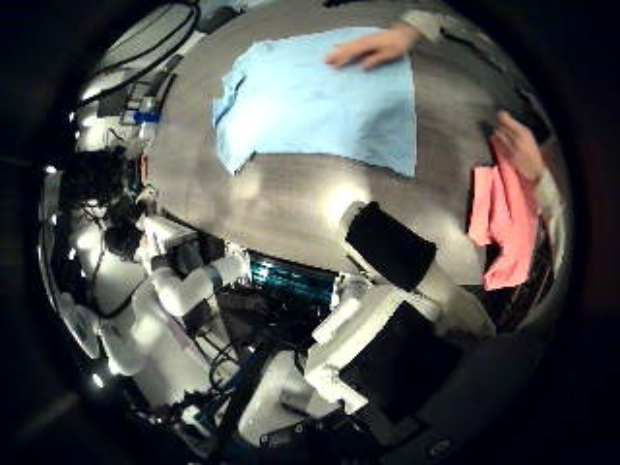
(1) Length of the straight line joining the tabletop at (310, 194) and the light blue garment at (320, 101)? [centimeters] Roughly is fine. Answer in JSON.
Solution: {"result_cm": 20}
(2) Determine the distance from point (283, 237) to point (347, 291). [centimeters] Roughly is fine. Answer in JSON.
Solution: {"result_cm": 23}
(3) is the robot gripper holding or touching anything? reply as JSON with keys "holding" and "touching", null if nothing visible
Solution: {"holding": null, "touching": null}
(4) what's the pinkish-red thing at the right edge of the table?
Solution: It's a piece of folded fabric, maybe a garment, with a person's hand at it.
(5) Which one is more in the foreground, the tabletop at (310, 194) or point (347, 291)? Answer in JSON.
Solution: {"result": "tabletop at (310, 194)"}
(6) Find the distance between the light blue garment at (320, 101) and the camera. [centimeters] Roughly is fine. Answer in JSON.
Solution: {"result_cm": 24}
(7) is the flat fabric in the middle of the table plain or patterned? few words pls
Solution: Plain, no obvious pattern
